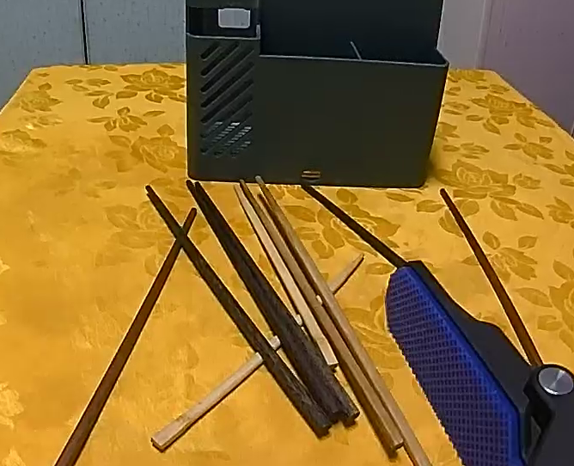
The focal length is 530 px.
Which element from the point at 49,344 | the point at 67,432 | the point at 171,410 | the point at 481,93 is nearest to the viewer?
the point at 67,432

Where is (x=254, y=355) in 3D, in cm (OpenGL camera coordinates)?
(-1.6, -7.0, -29.9)

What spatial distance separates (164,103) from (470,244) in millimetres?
356

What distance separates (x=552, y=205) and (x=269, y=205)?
0.870ft

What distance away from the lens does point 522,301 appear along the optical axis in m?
0.353

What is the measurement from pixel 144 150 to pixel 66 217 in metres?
0.120

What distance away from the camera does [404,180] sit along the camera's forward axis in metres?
0.455

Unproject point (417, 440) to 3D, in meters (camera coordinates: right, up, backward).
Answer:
(0.072, -0.110, -0.259)

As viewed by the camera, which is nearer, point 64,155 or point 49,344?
point 49,344

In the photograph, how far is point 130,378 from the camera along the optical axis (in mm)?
277

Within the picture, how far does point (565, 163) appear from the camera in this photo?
1.692 ft

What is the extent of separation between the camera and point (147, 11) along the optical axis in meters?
0.996

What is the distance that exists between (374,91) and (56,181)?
273 mm

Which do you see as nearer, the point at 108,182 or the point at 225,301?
the point at 225,301

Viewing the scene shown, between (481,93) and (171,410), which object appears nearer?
(171,410)

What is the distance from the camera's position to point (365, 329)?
12.87 inches

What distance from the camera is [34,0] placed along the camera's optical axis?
927mm

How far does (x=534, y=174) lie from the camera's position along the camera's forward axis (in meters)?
0.493

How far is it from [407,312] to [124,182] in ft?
1.183

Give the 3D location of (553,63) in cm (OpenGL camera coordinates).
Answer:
(56.5, 30.7, -95.4)

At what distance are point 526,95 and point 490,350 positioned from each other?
104.5cm

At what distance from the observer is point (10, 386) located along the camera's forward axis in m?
0.256

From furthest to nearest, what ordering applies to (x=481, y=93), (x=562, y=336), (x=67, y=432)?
(x=481, y=93)
(x=562, y=336)
(x=67, y=432)
